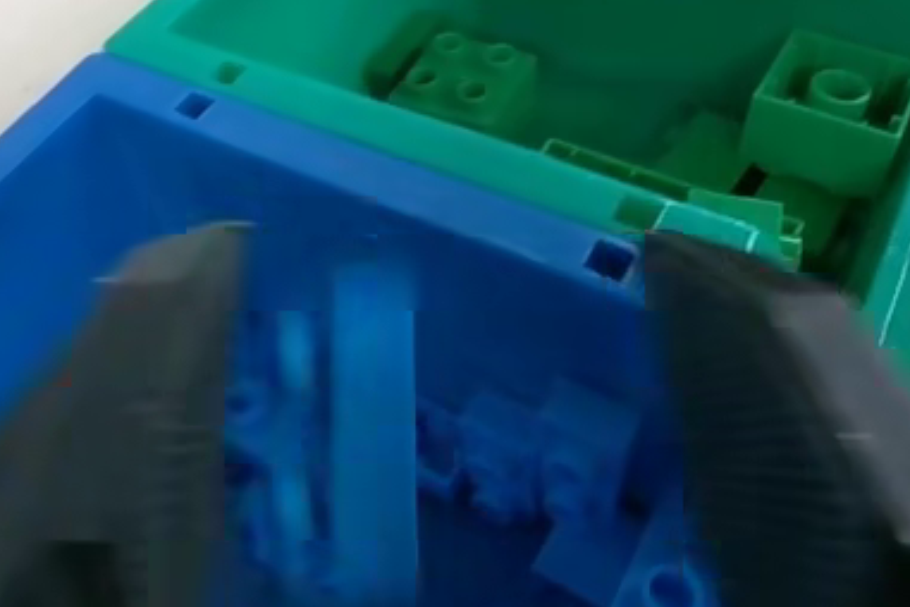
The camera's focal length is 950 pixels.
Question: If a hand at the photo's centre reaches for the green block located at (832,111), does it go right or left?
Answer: Right.

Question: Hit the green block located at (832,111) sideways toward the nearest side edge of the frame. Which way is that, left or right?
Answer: Right.

